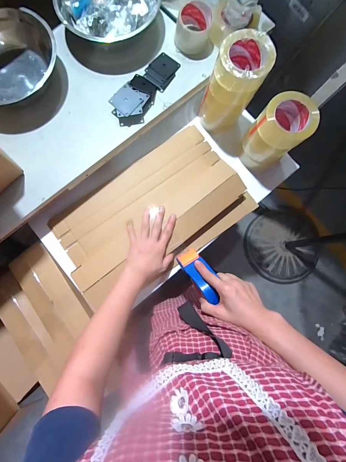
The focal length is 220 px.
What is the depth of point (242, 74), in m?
0.48
